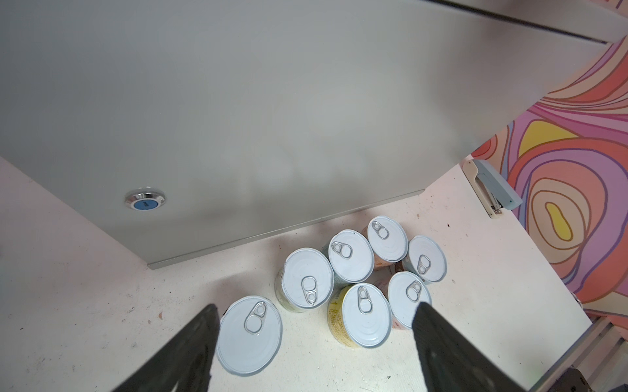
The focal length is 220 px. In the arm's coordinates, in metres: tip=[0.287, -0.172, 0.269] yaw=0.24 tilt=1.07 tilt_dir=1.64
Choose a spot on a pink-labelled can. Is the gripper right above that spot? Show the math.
Pink-labelled can: at (404, 289)
Going straight down, the gripper lands at: (262, 337)
Offset right in the picture ≈ 0.203 m
Offset up in the picture ≈ 0.056 m
Picture right, in the arm's axes = (cos(yaw), sin(yaw)) = (cos(0.24), sin(0.24)) = (0.971, 0.238)
Picture up, in the arm's axes = (-sin(yaw), cos(yaw)) = (-0.238, 0.971)
Move = offset right * picture right + offset up * picture up = 0.203 * (0.971, 0.238) + 0.056 * (-0.238, 0.971) = (0.184, 0.103) m
Target = tip + move = (0.287, -0.172) + (0.184, 0.103) = (0.471, -0.069) m
Distance to move = sqrt(0.184^2 + 0.103^2) = 0.211 m
Lined up (within 0.02 m)? 0.211 >= 0.02, so no
